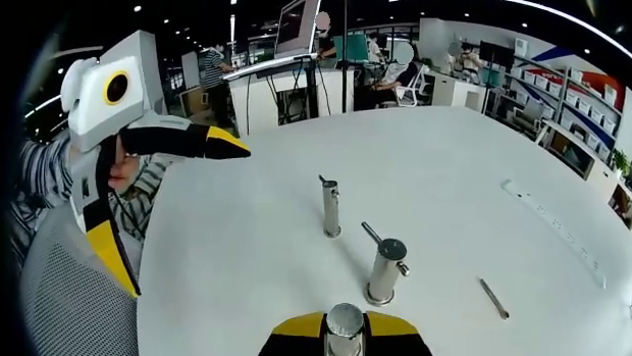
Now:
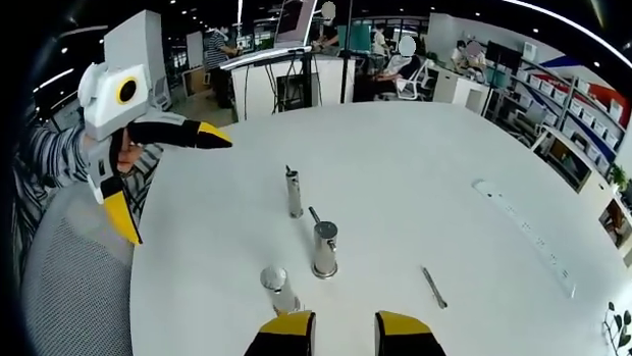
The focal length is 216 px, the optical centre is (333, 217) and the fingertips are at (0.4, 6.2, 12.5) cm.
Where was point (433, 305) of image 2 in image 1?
[495, 317]
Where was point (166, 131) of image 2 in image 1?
[168, 138]
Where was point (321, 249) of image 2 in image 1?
[385, 273]
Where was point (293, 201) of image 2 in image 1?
[329, 217]
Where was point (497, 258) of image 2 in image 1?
[541, 259]
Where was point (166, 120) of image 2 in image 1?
[167, 125]
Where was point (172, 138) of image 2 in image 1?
[176, 147]
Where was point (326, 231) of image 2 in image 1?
[393, 250]
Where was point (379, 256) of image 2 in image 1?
[435, 272]
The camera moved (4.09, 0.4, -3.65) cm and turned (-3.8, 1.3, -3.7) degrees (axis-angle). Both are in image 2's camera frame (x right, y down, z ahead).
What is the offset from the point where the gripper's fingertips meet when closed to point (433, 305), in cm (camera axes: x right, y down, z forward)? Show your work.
Match in image 1: (495, 317)
Lens distortion: too large to triangulate
Estimated depth ≈ 19.2 cm
Right of the camera ≈ 10.3 cm
Down from the camera ≈ 9.0 cm
Offset = (right, down, depth) - fingertips = (10.3, 9.0, 19.2) - (0.4, 6.2, 12.5) = (9.9, 2.8, 6.7) cm
Between the fingers? no
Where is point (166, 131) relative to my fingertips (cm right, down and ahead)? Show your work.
Match in image 1: (168, 138)
Lens distortion: too large to triangulate
Estimated depth ≈ 17.6 cm
Right of the camera ≈ -19.0 cm
Down from the camera ≈ -9.9 cm
Offset = (right, down, depth) - fingertips = (-19.0, -9.9, 17.6) - (0.4, 6.2, 12.5) = (-19.4, -16.1, 5.1) cm
Between the fingers? no
